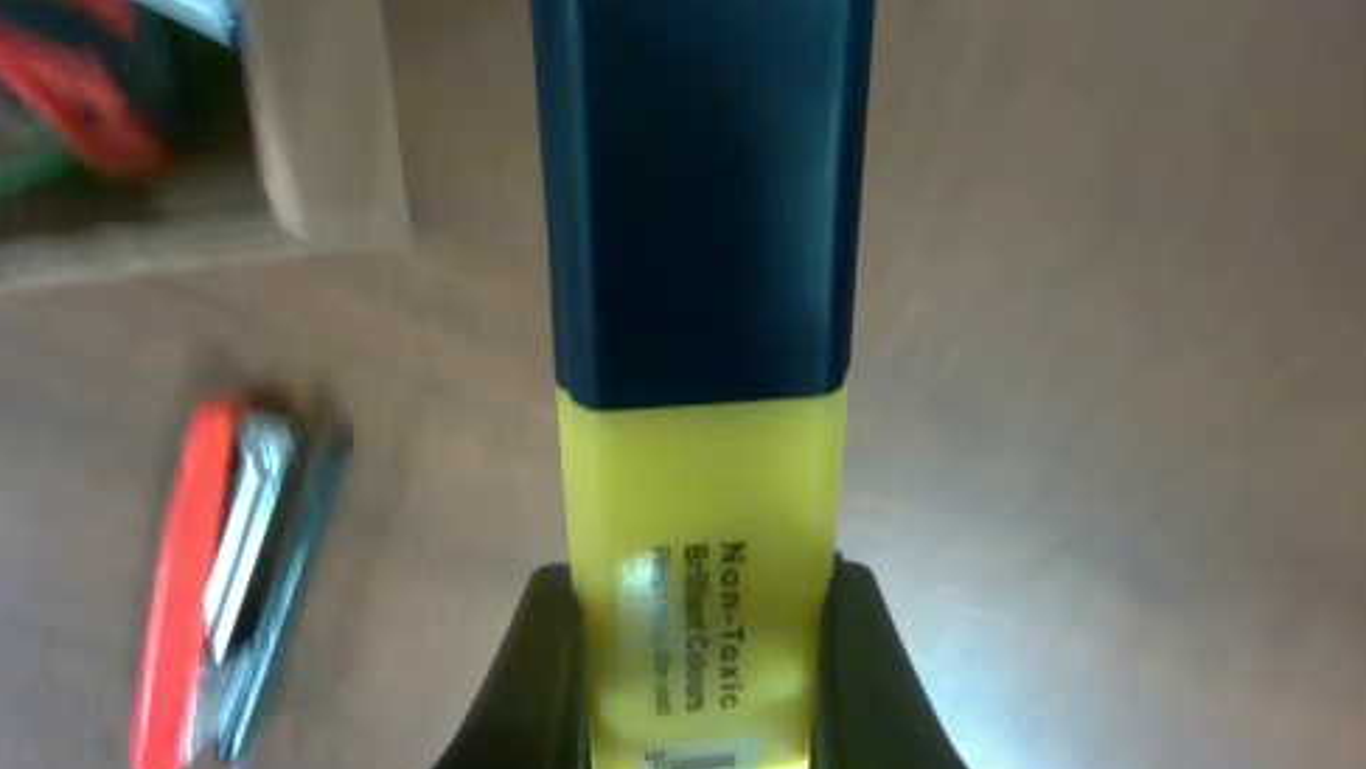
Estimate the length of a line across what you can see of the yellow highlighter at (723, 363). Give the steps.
Real span: about 2.3 cm
Opposite edges: (556, 363), (848, 363)
Apparent span = 848 - 556 = 292 px
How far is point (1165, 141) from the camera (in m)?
0.297
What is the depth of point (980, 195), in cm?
28.9
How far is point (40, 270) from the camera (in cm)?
25.7
